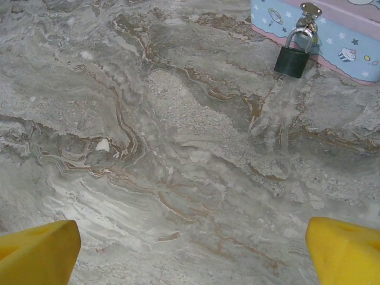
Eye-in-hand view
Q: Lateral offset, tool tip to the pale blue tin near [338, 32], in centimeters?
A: 14.4 cm to the right
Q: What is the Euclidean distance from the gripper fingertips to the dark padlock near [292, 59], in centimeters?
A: 23.6 cm
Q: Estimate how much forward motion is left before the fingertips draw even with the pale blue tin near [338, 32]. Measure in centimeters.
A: 17.8 cm
